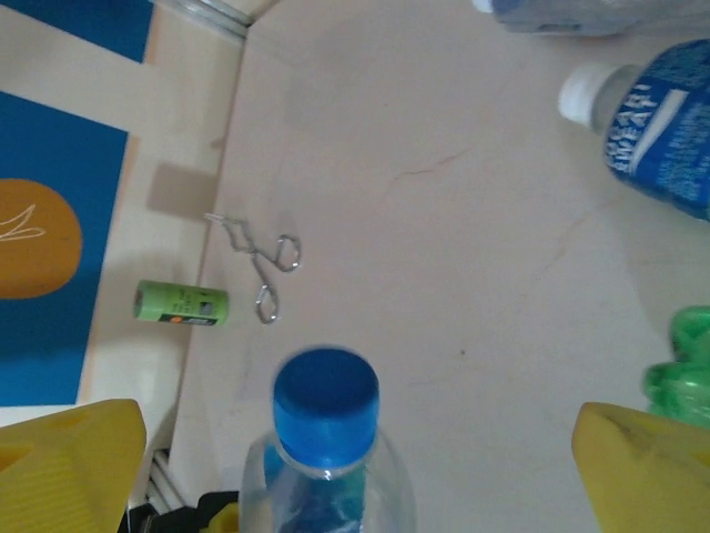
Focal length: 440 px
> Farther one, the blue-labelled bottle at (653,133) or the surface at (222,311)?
The surface at (222,311), by depth.
